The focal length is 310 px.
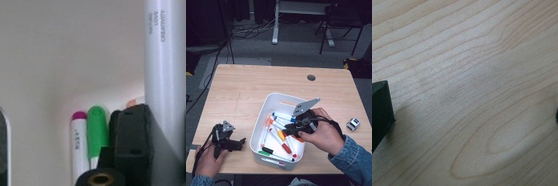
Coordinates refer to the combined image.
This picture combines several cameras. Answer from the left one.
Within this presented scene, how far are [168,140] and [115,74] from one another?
16.9cm

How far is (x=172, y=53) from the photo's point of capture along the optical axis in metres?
0.091

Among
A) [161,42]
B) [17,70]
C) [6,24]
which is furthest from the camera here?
[17,70]

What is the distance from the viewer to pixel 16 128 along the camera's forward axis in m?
0.209

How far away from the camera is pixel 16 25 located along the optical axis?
0.195m

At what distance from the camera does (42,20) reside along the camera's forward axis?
20.0 centimetres

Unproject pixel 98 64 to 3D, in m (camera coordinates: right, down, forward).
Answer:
(0.005, -0.022, 0.245)

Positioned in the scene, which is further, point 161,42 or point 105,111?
point 105,111

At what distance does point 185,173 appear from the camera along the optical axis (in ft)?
0.292

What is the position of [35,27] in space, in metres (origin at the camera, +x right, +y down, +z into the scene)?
(-0.035, -0.041, 0.202)

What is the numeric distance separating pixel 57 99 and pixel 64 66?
3.5 centimetres

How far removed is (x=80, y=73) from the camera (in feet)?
0.819

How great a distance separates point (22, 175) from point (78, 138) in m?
0.069

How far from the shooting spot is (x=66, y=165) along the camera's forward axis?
25.8 cm

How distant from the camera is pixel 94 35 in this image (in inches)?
8.57

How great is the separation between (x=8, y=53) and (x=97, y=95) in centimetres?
9.3

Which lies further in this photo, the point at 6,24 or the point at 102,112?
the point at 102,112
